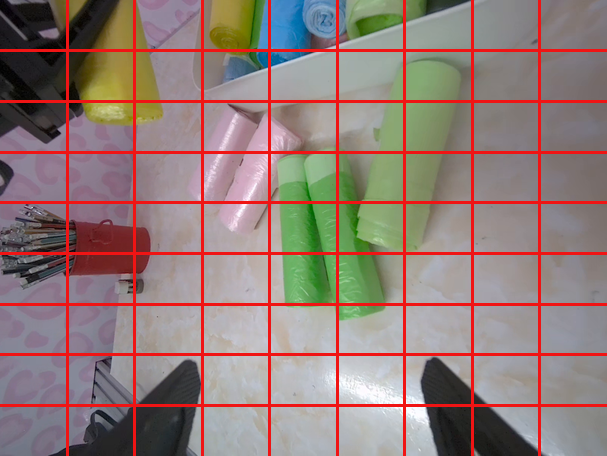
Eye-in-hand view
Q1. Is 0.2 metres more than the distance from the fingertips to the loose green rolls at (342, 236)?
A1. Yes

